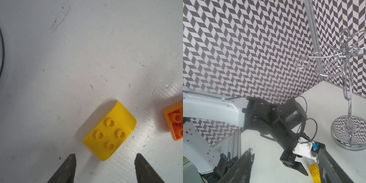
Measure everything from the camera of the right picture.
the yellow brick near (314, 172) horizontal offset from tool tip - right 12.5 centimetres
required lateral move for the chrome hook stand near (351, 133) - right
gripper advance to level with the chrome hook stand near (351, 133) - 22.3 centimetres
